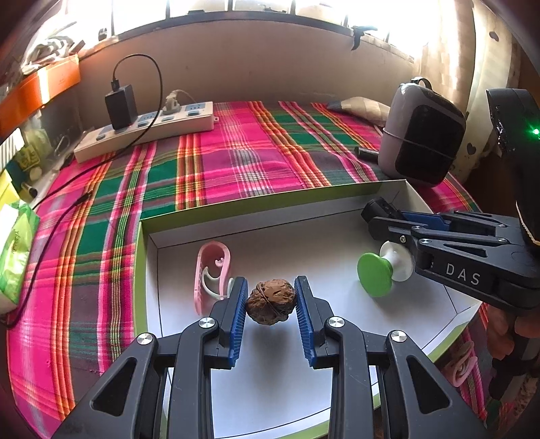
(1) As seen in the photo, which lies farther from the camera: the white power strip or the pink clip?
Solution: white power strip
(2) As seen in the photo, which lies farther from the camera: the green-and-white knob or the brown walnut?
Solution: green-and-white knob
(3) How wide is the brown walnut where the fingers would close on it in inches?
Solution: 0.9
